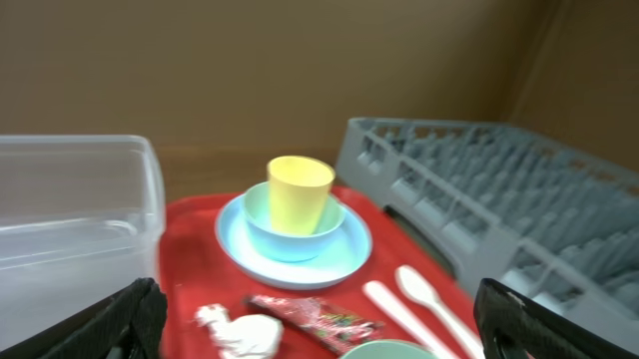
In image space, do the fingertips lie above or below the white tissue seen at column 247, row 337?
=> The fingertips appear above the white tissue seen at column 247, row 337 in the image.
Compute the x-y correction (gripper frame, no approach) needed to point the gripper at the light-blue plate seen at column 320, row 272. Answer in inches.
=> The sideways and vertical offset from the gripper's axis to the light-blue plate seen at column 320, row 272 is 0.1 in to the right and 6.9 in down.
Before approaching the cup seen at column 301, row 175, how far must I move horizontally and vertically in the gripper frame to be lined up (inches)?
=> In the tool frame, pointing the fingers straight at the cup seen at column 301, row 175 calls for a shift of 0.9 in to the left and 3.6 in down.
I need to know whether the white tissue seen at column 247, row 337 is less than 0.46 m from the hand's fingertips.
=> yep
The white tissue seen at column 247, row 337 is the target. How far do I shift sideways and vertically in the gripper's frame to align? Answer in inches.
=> In the end effector's frame, pointing the fingers straight at the white tissue seen at column 247, row 337 calls for a shift of 2.2 in to the left and 5.7 in down.
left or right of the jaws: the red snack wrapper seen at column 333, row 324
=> Pretty sure it's right.
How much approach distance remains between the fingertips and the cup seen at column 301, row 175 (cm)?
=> 27.7 cm.
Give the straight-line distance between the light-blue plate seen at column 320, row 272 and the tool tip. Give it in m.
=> Distance is 0.270 m.
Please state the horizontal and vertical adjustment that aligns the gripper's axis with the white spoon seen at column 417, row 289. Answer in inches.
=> In the end effector's frame, pointing the fingers straight at the white spoon seen at column 417, row 289 calls for a shift of 4.3 in to the right and 7.6 in down.
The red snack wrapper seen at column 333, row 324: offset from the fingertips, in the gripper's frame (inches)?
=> It's 0.5 in to the right, 7.1 in down and 5.5 in forward in the gripper's frame.
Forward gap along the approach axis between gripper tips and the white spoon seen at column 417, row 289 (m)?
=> 0.196 m or so.
